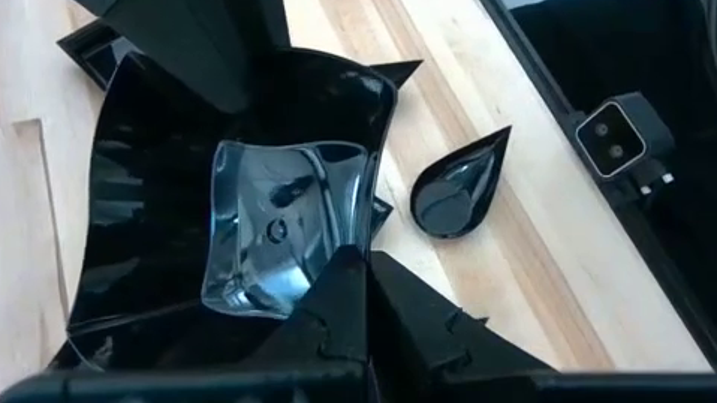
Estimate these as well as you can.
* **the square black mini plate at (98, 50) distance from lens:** 32.8 centimetres
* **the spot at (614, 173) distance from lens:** 34.7 centimetres
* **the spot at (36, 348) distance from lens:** 25.4 centimetres
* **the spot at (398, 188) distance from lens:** 33.6 centimetres
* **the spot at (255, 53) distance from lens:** 11.8 centimetres
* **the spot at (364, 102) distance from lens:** 12.4 centimetres
